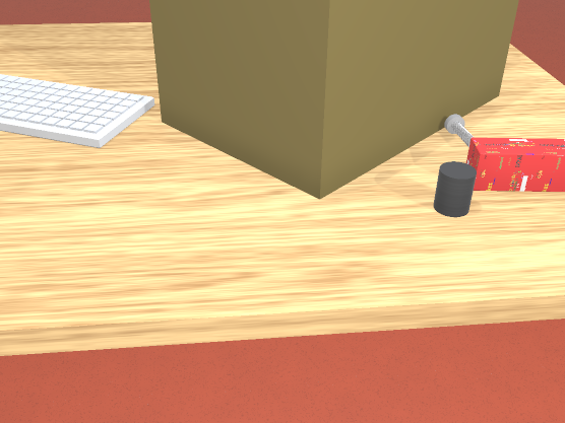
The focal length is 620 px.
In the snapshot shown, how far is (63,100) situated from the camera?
0.79 m

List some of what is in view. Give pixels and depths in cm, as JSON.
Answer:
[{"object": "cylinder", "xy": [454, 189], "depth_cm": 58.6}, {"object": "bolt", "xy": [457, 128], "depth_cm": 73.7}]

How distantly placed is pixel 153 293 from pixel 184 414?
2.717 ft

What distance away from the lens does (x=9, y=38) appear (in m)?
1.05

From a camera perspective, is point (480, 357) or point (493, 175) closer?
point (493, 175)

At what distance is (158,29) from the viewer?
2.315ft

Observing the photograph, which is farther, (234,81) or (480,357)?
(480,357)

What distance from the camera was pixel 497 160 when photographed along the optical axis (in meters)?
0.62

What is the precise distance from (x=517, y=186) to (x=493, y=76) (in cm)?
23.9

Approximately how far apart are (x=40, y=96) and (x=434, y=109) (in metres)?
0.49

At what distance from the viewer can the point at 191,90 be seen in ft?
2.32

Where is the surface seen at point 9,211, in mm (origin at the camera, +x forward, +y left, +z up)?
(603, 263, 0)

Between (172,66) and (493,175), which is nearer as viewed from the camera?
(493,175)

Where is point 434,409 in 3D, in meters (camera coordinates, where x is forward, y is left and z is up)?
(1.271, -0.308, -0.402)

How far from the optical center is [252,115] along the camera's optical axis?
0.65 metres

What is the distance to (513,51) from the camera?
102.1cm

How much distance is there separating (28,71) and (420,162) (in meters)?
0.59

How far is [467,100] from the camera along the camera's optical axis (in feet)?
2.60
